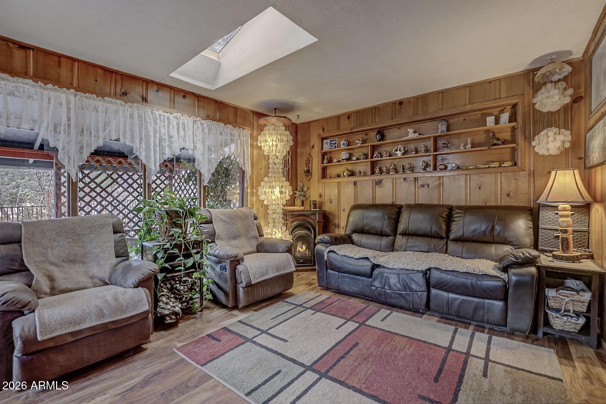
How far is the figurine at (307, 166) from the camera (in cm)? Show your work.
Edge pixels: (308, 154), (308, 175)
Actual size ≈ 34.4 cm
Size in pixels = 175 - 154 = 21 px
Focal length ≈ 250 px
Distance from the camera = focal length · actual size / size in pixels = 250 · 34.4 / 21 = 409.5 cm
